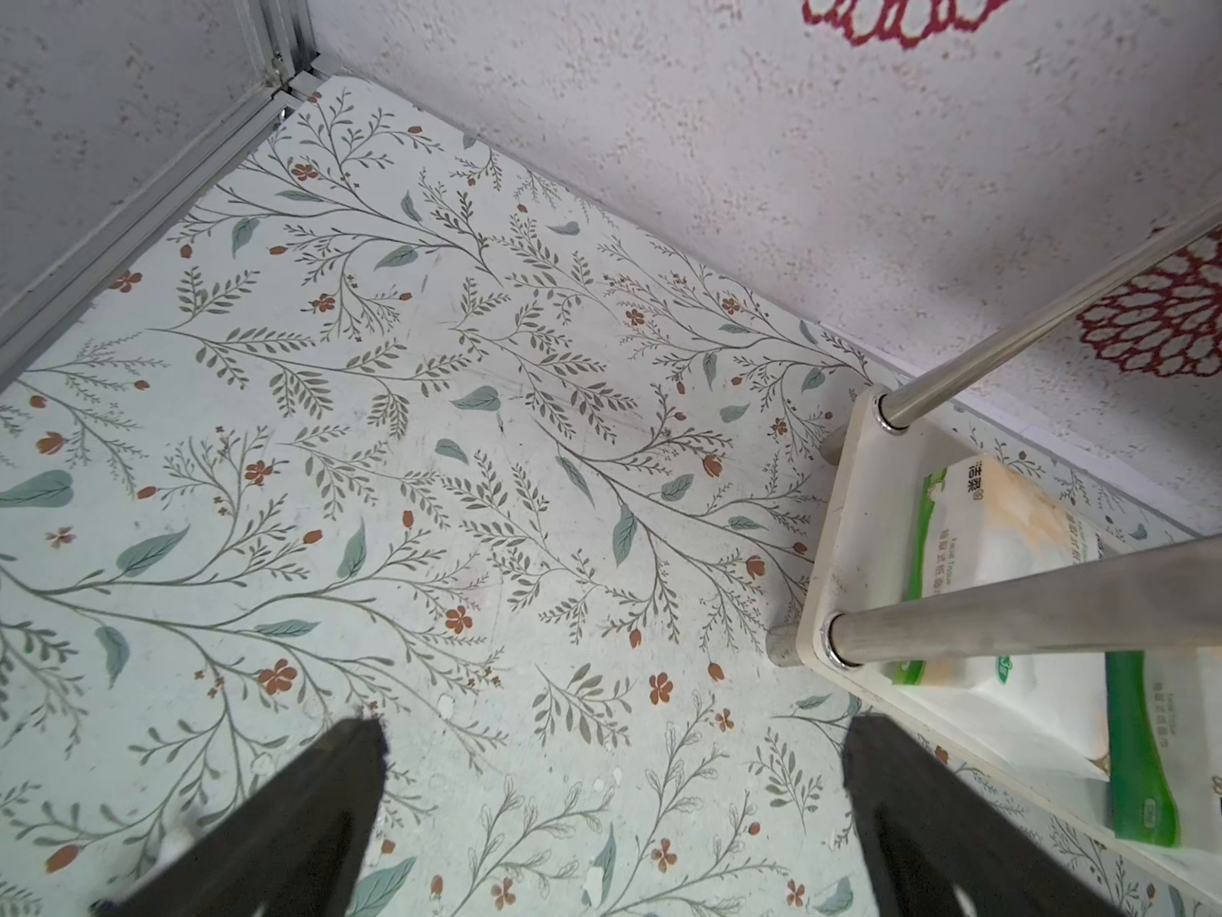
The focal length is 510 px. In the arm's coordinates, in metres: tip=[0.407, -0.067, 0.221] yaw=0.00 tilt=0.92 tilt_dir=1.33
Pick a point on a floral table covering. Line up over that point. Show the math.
Floral table covering: pixel (405, 476)
Spot straight below the gripper: (513, 714)
Error right in the picture ≈ -0.075 m
Error up in the picture ≈ 0.123 m
Picture right, in the arm's axes = (cos(yaw), sin(yaw)) = (cos(0.00), sin(0.00)) = (1.000, 0.000)
Picture up, in the arm's axes = (-sin(yaw), cos(yaw)) = (0.000, 1.000)
Move = error right × picture right + error up × picture up = -0.075 × (1.000, 0.000) + 0.123 × (0.000, 1.000) = (-0.075, 0.123) m
Target = tip + move = (0.407, -0.067) + (-0.075, 0.123) = (0.332, 0.056) m
Distance to move = √((-0.075)² + 0.123²) = 0.144 m
Lined up to begin with (within 0.02 m)? 0.144 ≥ 0.02, so no
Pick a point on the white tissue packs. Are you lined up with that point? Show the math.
White tissue packs: pixel (1215, 755)
Spot straight below the gripper: (513, 714)
Error right in the picture ≈ 0.354 m
Error up in the picture ≈ -0.019 m
Picture right, in the arm's axes = (cos(yaw), sin(yaw)) = (cos(0.00), sin(0.00)) = (1.000, 0.000)
Picture up, in the arm's axes = (-sin(yaw), cos(yaw)) = (0.000, 1.000)
Move = error right × picture right + error up × picture up = 0.354 × (1.000, 0.000) + (-0.019) × (0.000, 1.000) = (0.354, -0.019) m
Target = tip + move = (0.407, -0.067) + (0.354, -0.019) = (0.761, -0.086) m
Distance to move = √(0.354² + (-0.019)²) = 0.355 m
Lined up (within 0.02 m)? 0.355 ≥ 0.02, so no
